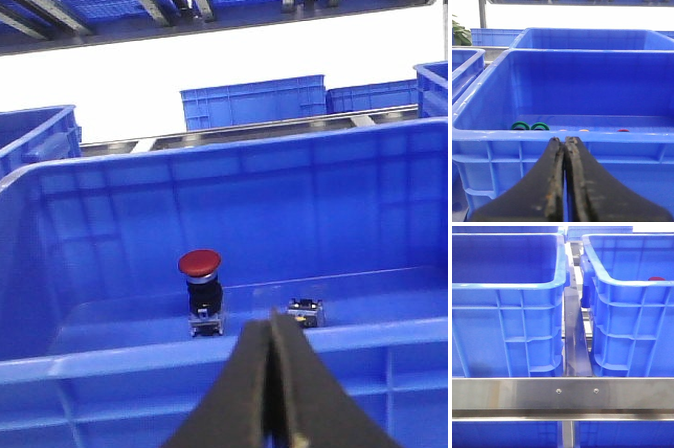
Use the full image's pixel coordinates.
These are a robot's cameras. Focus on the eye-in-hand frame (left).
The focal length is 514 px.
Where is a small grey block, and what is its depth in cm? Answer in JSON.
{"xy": [304, 311], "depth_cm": 45.0}
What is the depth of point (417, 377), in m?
0.220
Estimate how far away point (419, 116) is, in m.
0.788
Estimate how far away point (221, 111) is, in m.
1.535
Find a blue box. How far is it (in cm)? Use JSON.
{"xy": [87, 362], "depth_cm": 21.6}
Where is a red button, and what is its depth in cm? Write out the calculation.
Position in the image: (200, 264)
Opposite edges: (178, 263), (221, 263)
Apparent size = 221 - 178 = 43 px
Physical size ≈ 3.9 cm
Depth = focal length * physical size / apparent size = 514 * 3.9 / 43 = 46.6 cm
